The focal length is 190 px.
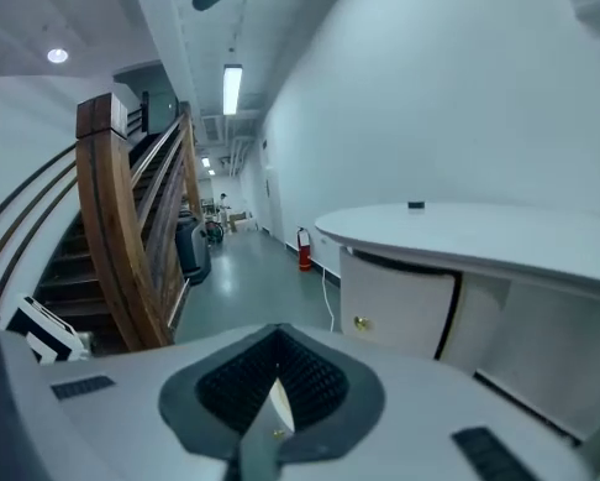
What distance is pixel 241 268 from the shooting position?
84.61 inches

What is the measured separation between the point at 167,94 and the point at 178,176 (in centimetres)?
378.7

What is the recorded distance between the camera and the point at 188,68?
4.422ft

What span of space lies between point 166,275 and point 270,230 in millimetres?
2596

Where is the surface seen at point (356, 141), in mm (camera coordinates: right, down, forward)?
(353, -598, 1046)

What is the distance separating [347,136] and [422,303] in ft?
3.754

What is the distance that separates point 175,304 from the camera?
3.983 ft

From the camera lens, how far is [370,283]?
322mm

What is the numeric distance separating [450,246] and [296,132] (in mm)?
1934

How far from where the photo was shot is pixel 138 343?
548 mm

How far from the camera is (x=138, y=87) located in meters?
2.599

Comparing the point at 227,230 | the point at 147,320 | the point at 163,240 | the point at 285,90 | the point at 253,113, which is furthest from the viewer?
the point at 227,230

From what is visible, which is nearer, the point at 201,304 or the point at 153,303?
the point at 153,303

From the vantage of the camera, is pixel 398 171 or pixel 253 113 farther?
pixel 253 113

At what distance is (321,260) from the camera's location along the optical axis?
5.864 ft

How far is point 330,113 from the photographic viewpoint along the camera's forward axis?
1.188 meters

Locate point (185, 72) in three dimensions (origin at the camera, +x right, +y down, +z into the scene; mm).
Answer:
(-1194, -1822, 1360)

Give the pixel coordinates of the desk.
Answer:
(478, 236)
